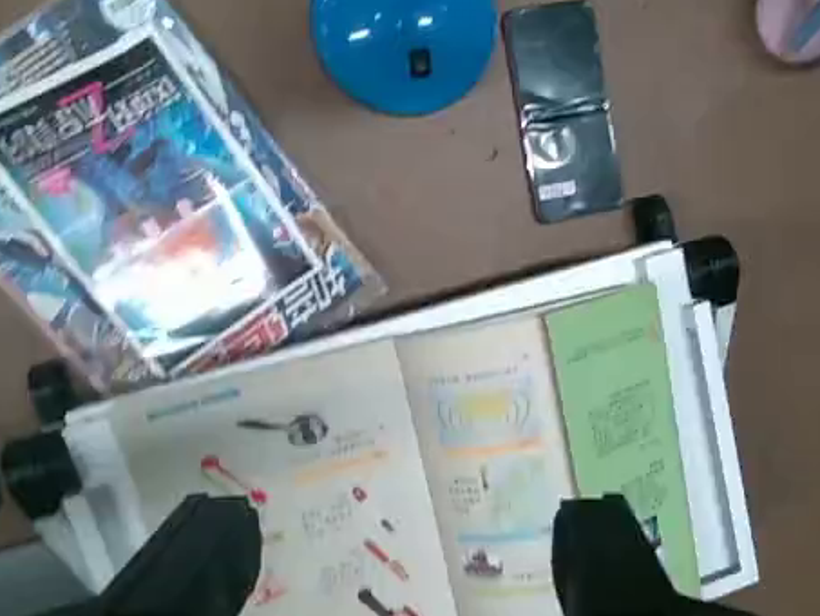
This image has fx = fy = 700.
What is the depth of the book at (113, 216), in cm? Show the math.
Real size ≈ 21.6 cm
Edges: (9, 294), (255, 111)
Size in pixels = sqrt((255 - 9)^2 + (294 - 111)^2) = 307 px
Distance from the camera = focal length * real size / size in pixels = 700 * 21.6 / 307 = 49.3 cm
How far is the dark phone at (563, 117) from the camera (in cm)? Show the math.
Real size ≈ 16.7 cm
Edges: (545, 3), (580, 214)
Size in pixels = sqrt((580 - 545)^2 + (214 - 3)^2) = 214 px
Distance from the camera = focal length * real size / size in pixels = 700 * 16.7 / 214 = 54.6 cm
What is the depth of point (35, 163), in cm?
45.0
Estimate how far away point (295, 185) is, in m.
0.522
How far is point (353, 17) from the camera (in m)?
0.511
